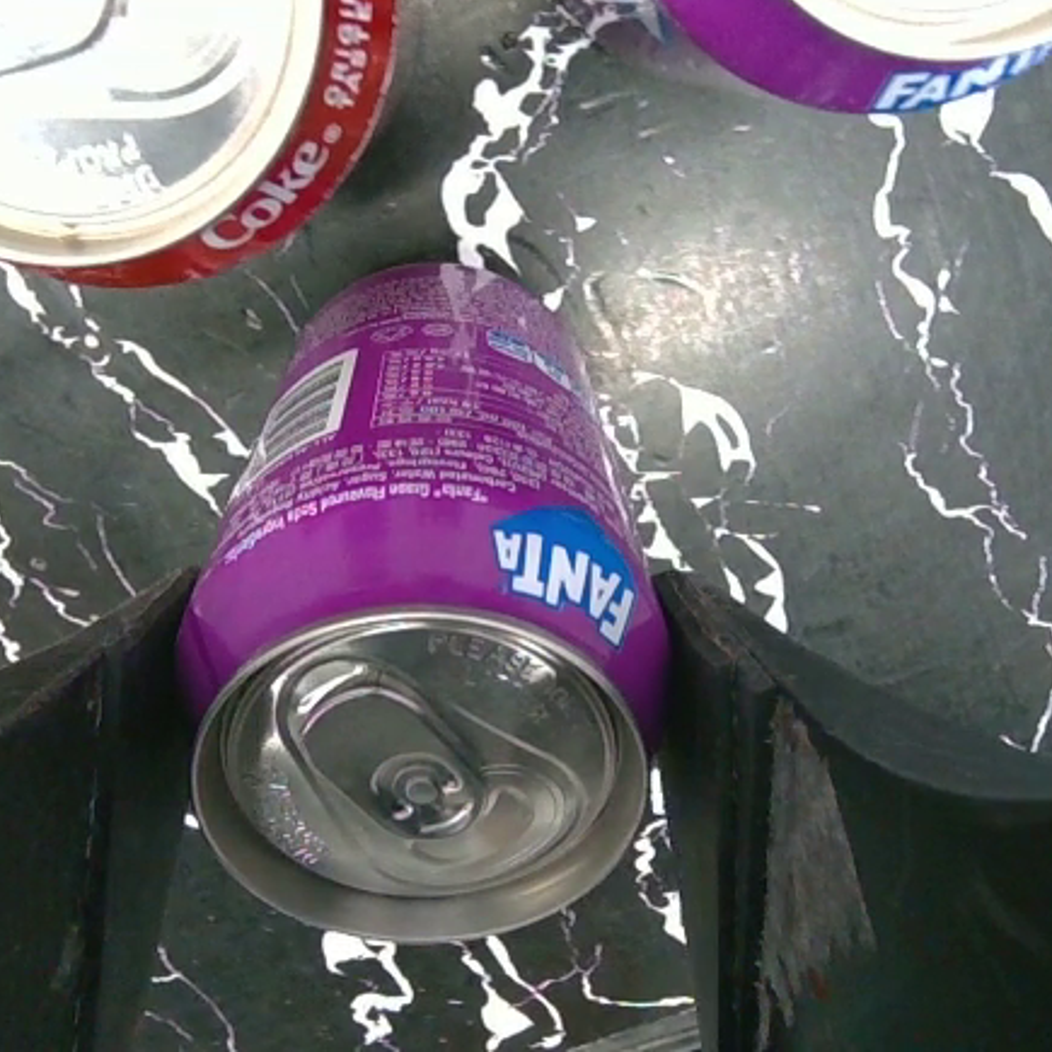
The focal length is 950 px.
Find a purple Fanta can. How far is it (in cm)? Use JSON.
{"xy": [422, 651], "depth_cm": 10.5}
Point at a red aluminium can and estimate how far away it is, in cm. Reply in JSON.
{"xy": [131, 110], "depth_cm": 9.1}
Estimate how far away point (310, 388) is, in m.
0.15
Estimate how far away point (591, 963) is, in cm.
30.3
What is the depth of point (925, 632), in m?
0.26
